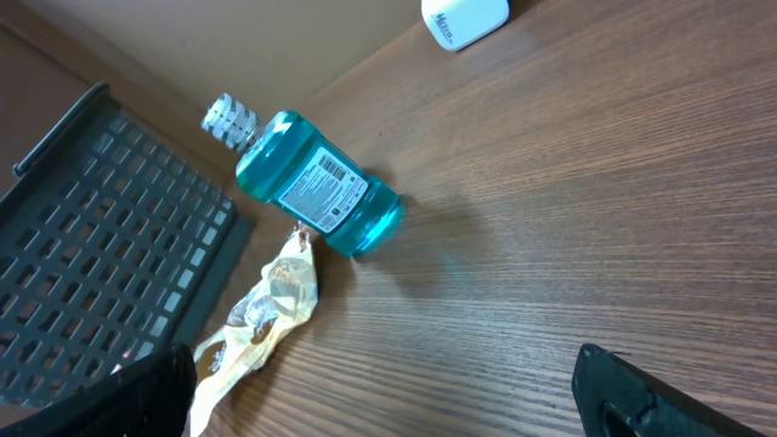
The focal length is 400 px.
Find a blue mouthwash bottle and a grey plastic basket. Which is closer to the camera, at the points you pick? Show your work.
Blue mouthwash bottle: at (298, 175), depth ≈ 31.8 cm
Grey plastic basket: at (119, 226), depth ≈ 51.4 cm
Comparison: 31.8 < 51.4
Answer: blue mouthwash bottle
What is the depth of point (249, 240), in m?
0.623
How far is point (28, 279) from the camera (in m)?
0.443
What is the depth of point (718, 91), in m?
0.209
